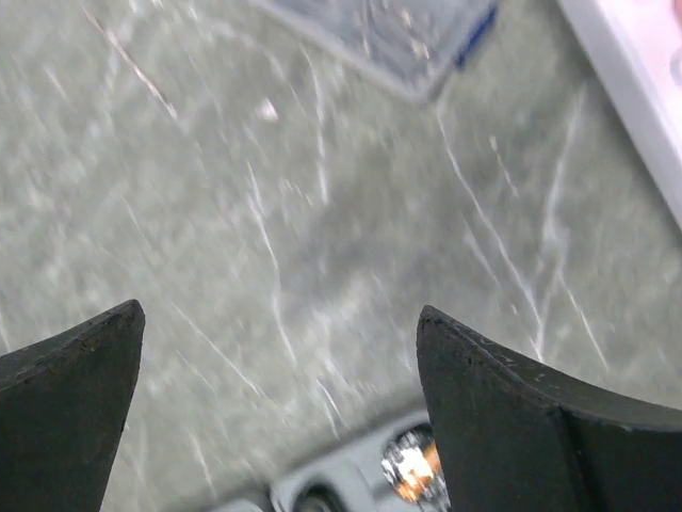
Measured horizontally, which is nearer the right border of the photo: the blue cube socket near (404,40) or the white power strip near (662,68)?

the white power strip

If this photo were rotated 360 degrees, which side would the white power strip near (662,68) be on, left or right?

right

